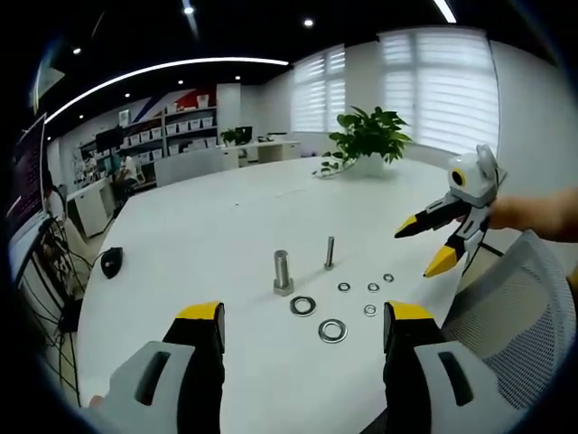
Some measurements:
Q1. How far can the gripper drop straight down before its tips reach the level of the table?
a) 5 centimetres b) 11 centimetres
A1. b)

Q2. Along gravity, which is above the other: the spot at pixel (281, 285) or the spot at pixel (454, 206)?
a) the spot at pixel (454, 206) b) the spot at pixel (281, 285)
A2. a)

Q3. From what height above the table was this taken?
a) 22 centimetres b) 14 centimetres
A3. a)

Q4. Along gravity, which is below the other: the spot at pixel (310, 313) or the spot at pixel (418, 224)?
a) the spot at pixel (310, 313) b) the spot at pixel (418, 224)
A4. a)

